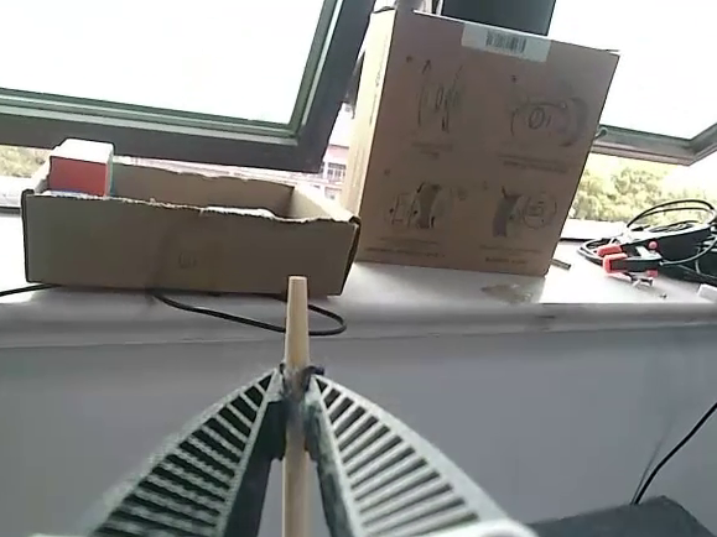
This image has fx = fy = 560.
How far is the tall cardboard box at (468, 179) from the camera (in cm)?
42.3
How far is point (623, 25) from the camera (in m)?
0.870
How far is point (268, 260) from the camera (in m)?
0.337
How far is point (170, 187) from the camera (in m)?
0.422
